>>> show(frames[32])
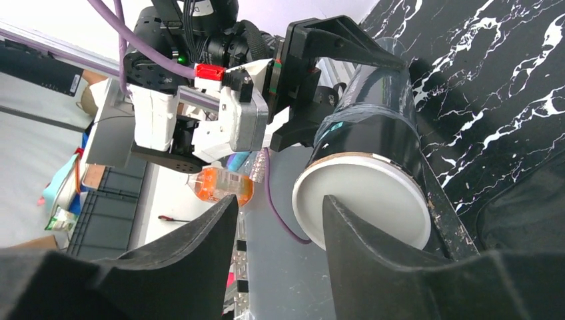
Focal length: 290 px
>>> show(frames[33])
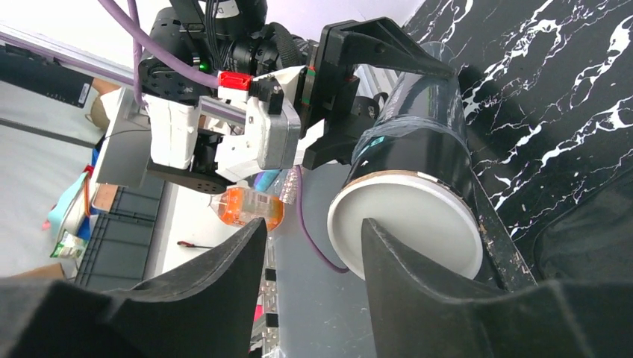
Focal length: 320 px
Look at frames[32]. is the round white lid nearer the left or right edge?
right
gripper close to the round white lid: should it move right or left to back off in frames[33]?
left
